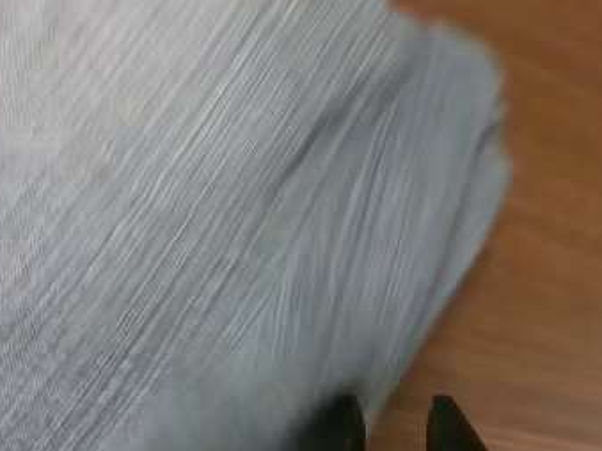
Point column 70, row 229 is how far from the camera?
Approx. 5.2 inches
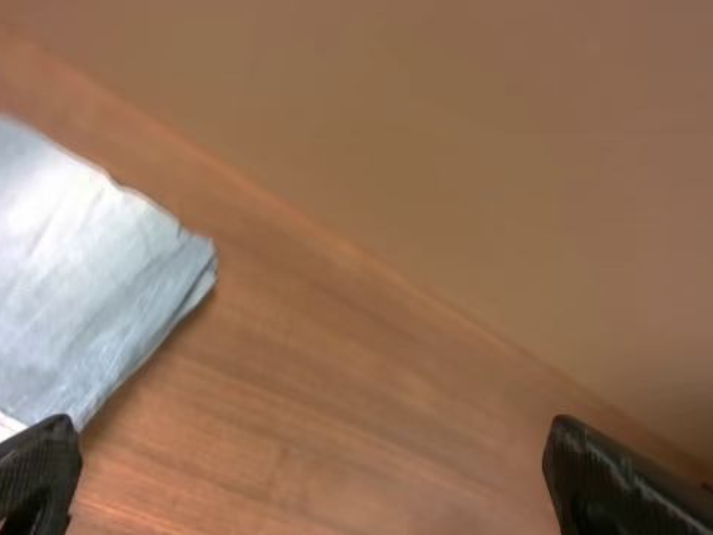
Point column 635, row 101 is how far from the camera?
Approx. 17.0 inches
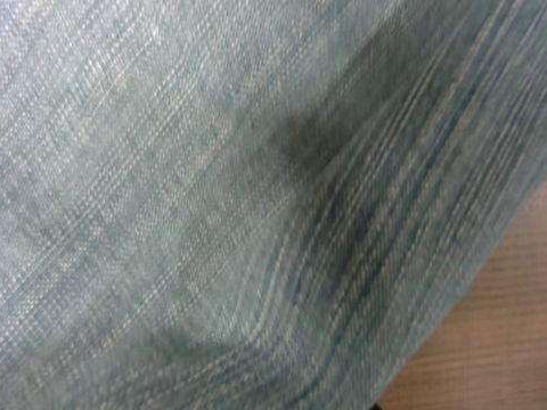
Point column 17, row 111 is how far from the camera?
Approx. 3.5 inches
